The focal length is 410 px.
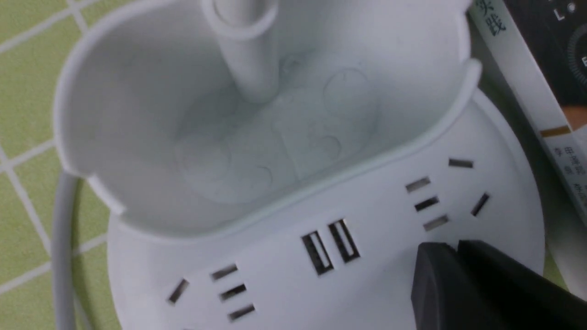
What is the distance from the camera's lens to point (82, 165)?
69mm

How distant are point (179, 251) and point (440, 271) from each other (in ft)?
0.235

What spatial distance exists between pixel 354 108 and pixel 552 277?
0.098 metres

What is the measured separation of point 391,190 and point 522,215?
40 millimetres

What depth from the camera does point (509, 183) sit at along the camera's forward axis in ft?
0.408

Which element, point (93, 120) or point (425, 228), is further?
point (425, 228)

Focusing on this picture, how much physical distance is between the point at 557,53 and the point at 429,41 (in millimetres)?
62

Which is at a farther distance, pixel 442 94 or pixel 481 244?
pixel 481 244

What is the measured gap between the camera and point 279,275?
12.1 centimetres

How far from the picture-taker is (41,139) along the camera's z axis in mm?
146

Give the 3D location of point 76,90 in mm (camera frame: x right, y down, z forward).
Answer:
(-37, -13, 69)

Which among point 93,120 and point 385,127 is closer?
point 93,120

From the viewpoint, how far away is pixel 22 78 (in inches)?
5.74

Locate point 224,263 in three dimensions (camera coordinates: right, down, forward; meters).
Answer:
(-0.021, 0.027, 0.121)

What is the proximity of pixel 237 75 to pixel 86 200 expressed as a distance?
82 mm

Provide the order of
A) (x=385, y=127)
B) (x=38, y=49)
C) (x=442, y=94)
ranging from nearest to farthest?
(x=442, y=94) → (x=385, y=127) → (x=38, y=49)

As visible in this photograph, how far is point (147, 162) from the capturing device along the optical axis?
0.321 feet

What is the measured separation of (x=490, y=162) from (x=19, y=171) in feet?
0.513

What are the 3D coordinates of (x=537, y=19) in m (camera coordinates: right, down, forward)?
(0.068, -0.042, 0.117)

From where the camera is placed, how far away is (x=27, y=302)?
147 millimetres

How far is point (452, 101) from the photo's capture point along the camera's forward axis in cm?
6.8

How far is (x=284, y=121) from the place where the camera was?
0.404ft

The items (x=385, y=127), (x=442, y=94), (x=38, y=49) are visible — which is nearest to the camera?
(x=442, y=94)
